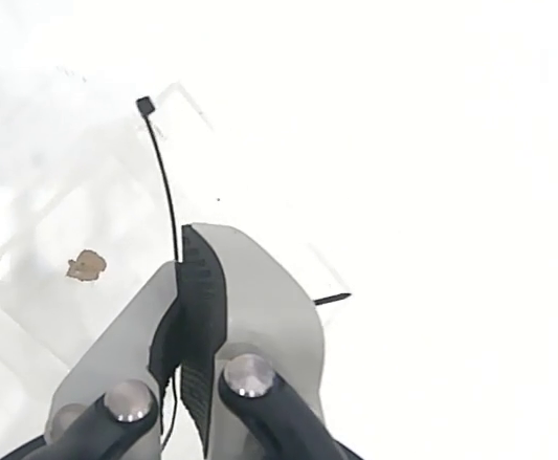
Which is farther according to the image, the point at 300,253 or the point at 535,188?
the point at 535,188

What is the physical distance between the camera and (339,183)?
22.5 cm

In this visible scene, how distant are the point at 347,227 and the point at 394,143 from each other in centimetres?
4.4

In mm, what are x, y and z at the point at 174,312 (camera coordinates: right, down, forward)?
(-22, 17, 105)

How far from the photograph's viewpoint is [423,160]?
24.3cm

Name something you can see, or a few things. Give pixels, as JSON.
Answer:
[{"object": "thin black zip tie", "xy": [166, 175]}, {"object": "clear flat plate", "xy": [34, 269]}]

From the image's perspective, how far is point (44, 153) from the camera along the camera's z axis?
17.1 cm

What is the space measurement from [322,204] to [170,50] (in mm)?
89

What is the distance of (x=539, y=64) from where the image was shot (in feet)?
0.874

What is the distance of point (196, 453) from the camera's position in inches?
8.28

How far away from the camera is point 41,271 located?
17.5 cm

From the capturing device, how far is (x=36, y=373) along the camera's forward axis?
7.03 inches

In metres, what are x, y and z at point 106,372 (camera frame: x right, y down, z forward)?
(-0.031, 0.026, 0.089)

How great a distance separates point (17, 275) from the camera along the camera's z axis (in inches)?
6.77

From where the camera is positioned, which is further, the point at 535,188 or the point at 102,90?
the point at 535,188

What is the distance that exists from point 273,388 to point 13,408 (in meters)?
0.140

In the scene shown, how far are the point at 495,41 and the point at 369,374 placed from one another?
0.166m

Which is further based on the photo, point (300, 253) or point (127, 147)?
point (300, 253)
